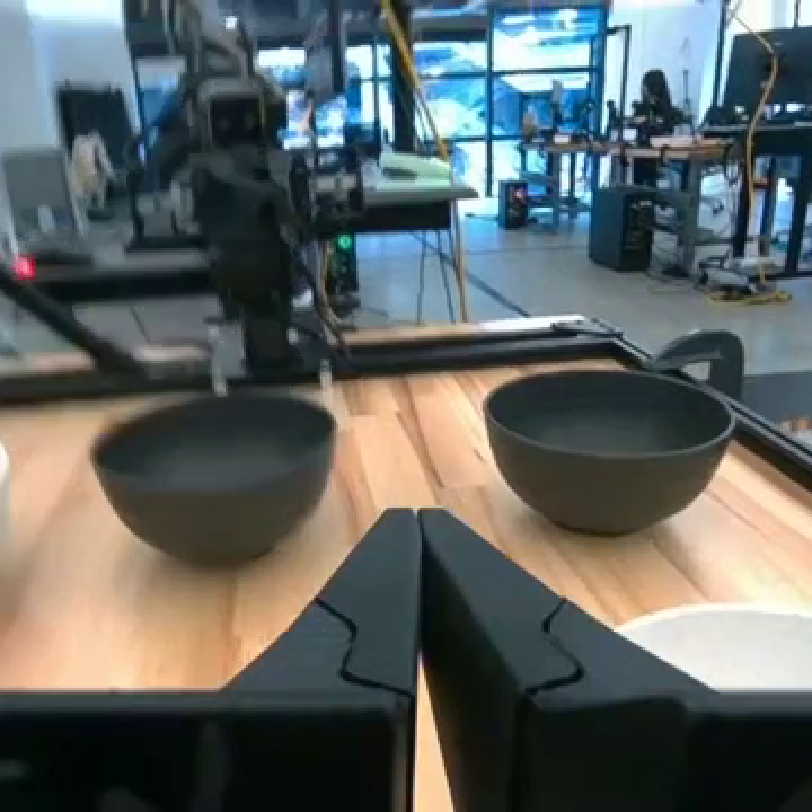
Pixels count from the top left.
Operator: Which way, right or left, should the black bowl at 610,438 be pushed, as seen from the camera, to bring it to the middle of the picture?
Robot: Left.
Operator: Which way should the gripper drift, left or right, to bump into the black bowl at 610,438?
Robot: Right.
